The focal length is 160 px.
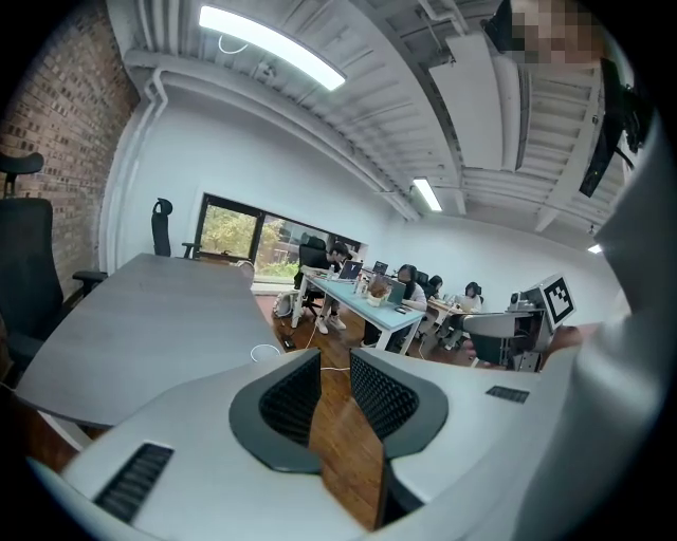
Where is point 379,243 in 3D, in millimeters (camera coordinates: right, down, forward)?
(1251, -668, 4301)

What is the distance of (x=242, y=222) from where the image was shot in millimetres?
2182

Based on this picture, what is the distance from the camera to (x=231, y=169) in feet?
5.568

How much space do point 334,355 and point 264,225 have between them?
83.90 inches

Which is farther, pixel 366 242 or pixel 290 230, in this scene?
pixel 366 242

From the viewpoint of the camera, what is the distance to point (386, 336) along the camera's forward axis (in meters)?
1.008

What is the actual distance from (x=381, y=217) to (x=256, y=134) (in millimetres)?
3344

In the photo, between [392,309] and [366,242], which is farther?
[366,242]

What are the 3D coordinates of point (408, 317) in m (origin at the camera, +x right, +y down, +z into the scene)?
(0.611, 0.410, 1.203)

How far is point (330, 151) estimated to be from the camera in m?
1.965

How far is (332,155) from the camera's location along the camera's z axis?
202.5 cm

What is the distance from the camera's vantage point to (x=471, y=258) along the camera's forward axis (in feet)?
9.777

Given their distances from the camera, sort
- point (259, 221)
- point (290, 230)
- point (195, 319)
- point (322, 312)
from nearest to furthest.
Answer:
point (195, 319) → point (322, 312) → point (259, 221) → point (290, 230)

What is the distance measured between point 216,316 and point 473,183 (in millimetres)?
3904

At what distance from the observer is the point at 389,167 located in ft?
9.255

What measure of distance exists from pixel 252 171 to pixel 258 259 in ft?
4.472

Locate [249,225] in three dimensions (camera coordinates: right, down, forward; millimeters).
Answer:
(-1311, -651, 2259)

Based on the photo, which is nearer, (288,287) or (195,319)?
(195,319)

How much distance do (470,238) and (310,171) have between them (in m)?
3.752

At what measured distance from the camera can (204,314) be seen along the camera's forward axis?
0.518 metres

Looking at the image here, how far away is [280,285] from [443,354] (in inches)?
120.40

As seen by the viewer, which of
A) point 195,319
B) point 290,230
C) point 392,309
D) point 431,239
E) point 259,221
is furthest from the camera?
point 431,239

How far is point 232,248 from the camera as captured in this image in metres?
2.201
